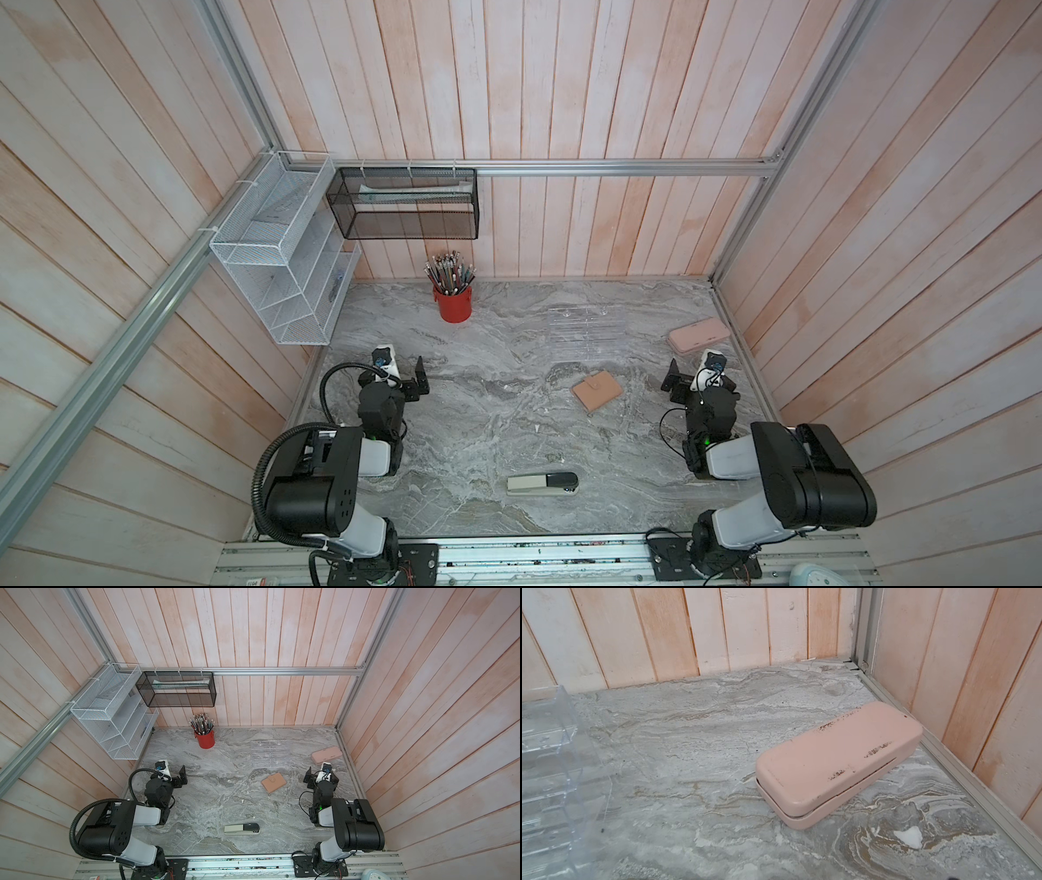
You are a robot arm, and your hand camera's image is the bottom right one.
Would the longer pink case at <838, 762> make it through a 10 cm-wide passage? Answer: Yes.
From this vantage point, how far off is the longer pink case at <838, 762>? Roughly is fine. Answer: 27 cm.
